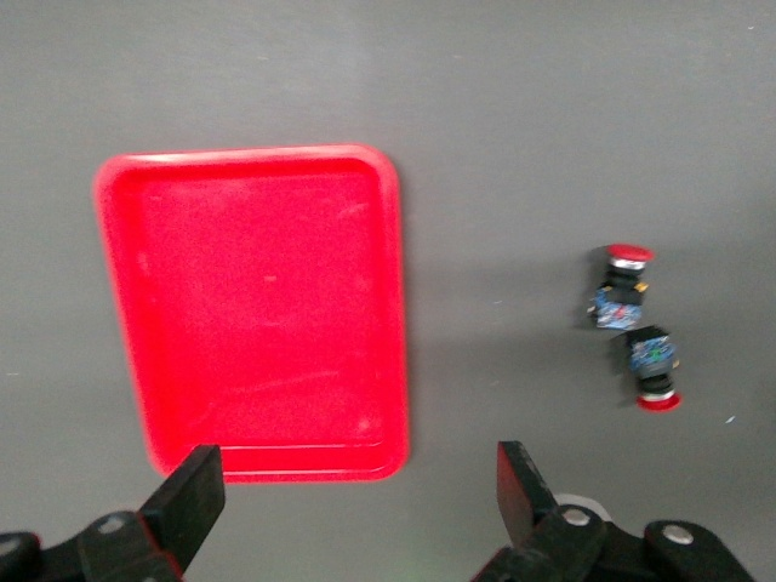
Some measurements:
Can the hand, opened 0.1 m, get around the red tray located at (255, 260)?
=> Nope
